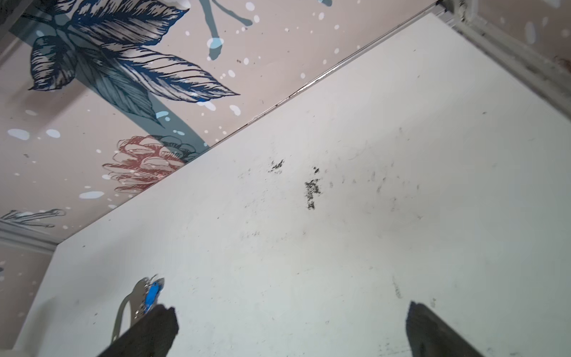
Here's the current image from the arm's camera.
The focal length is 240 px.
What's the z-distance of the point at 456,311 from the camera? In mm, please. 219 mm
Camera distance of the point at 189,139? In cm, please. 58.9 cm
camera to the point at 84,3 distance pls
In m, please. 0.381 m
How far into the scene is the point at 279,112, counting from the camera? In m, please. 0.496 m
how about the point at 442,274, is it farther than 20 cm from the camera yes
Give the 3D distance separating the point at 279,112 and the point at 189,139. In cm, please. 24.2 cm
